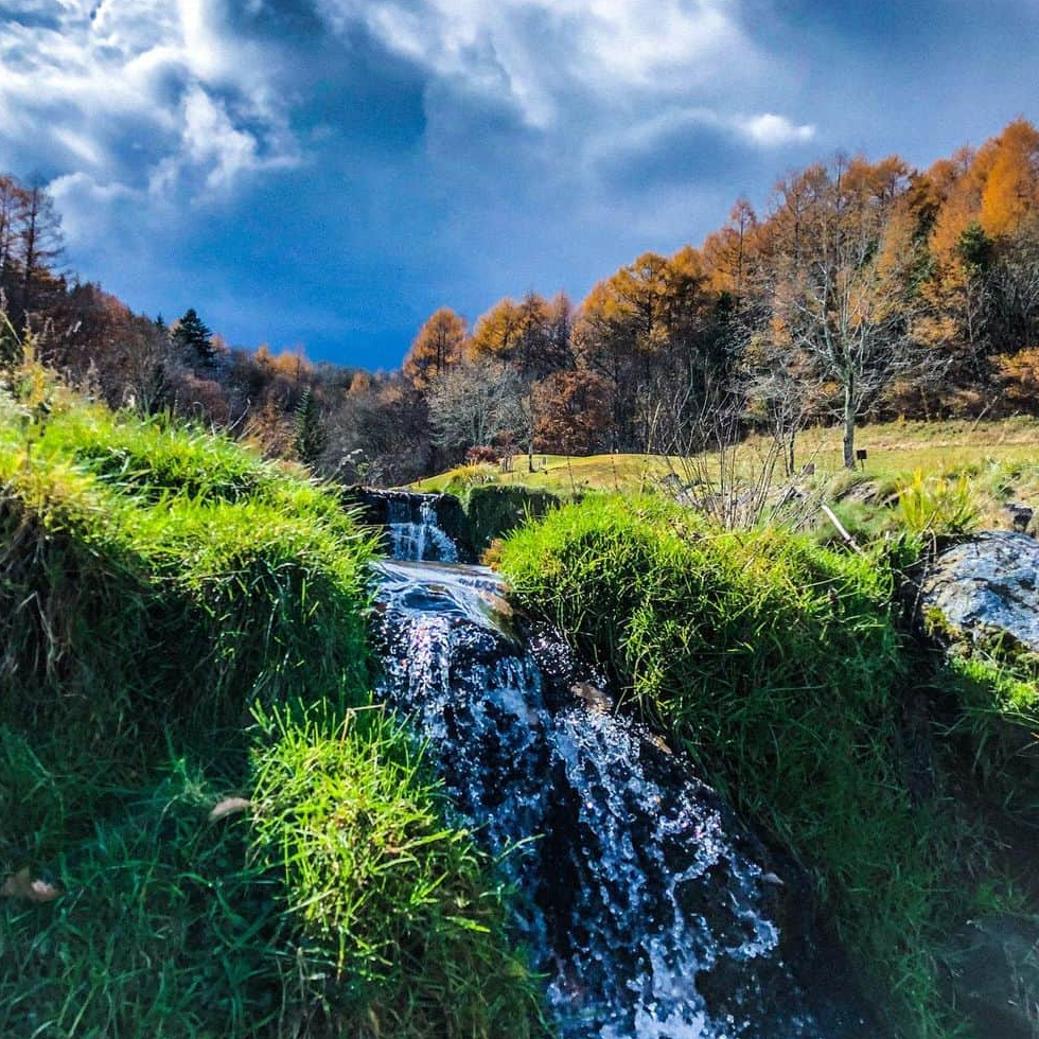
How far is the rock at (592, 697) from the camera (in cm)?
355.3
